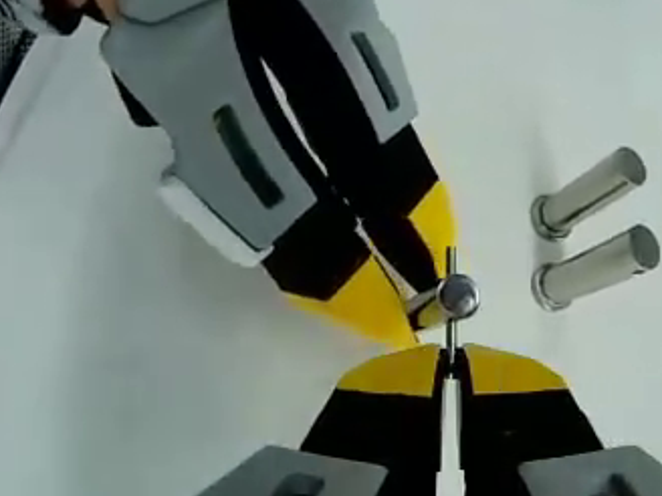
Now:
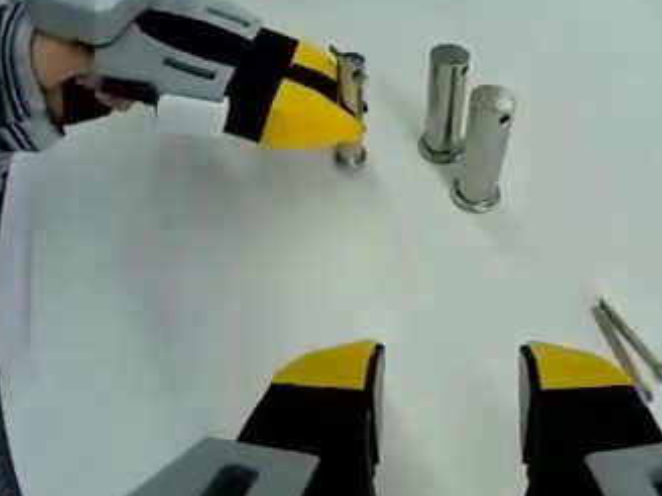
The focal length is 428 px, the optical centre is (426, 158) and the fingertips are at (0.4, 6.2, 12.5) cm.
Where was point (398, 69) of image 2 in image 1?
[552, 105]
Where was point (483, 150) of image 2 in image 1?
[595, 274]
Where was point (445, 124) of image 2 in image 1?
[575, 209]
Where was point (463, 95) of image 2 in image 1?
[613, 205]
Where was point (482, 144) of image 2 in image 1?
[600, 270]
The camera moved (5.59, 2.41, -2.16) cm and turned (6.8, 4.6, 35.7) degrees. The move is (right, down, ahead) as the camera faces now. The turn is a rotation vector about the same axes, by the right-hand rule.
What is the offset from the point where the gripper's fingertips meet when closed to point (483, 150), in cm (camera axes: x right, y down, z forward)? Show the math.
Same point in image 1: (595, 274)
Lens distortion: too large to triangulate
Depth ≈ 19.1 cm
Right of the camera = (x - centre x) · depth / focal length = (483 - 426) · 19.1 / 428 = 2.5 cm
Down from the camera = (y - centre y) · depth / focal length = (150 - 158) · 19.1 / 428 = -0.4 cm
From the fingertips = (right, down, depth) - fingertips = (2.5, -0.4, 19.1) - (0.4, 6.2, 12.5) = (2.1, -6.6, 6.6) cm
Would the fingertips close on that exact spot? no
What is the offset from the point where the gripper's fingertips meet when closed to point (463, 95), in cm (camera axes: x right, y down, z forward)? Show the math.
Same point in image 1: (613, 205)
Lens distortion: too large to triangulate
Depth ≈ 21.6 cm
Right of the camera = (x - centre x) · depth / focal length = (463 - 426) · 21.6 / 428 = 1.9 cm
Down from the camera = (y - centre y) · depth / focal length = (95 - 158) · 21.6 / 428 = -3.2 cm
From the fingertips = (right, down, depth) - fingertips = (1.9, -3.2, 21.6) - (0.4, 6.2, 12.5) = (1.5, -9.4, 9.1) cm
Would the fingertips close on that exact spot? no
